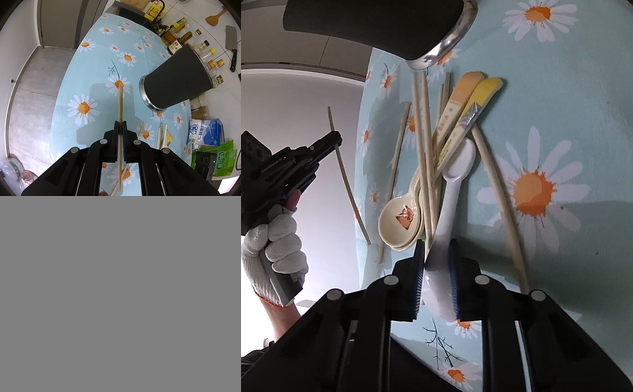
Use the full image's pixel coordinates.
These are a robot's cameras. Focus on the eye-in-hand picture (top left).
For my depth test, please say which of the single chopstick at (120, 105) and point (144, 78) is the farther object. point (144, 78)
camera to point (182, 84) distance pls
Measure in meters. 0.145
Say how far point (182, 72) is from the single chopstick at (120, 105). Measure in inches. 4.9
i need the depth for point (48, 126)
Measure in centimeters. 76.0
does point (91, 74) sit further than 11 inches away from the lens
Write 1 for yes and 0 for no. 0
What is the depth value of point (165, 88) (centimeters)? 17.9
